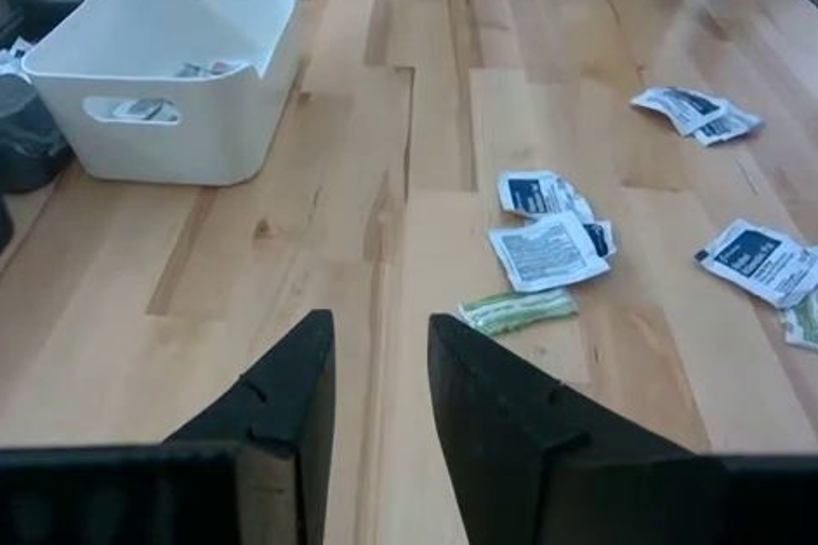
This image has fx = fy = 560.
how much further does the gripper need to advance to be level with the white packet at 752,256
A. 18 centimetres
B. 4 centimetres
C. 8 centimetres

A

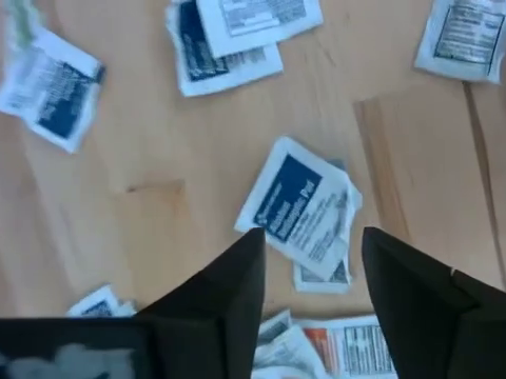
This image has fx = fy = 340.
how much further does the gripper need to advance to be level with the blue-printed alcohol pad packet at 304,200
A. 6 centimetres
B. 25 centimetres
C. 3 centimetres
D. 12 centimetres

A

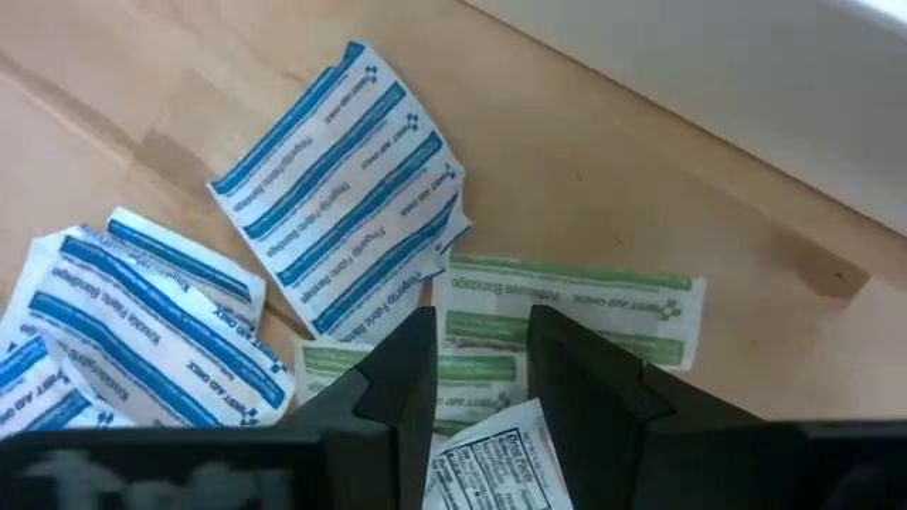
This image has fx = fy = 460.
how much further does the gripper need to advance to be level with the blue-striped packet at 337,199
A. 5 centimetres
B. 10 centimetres
C. 2 centimetres
D. 22 centimetres

C

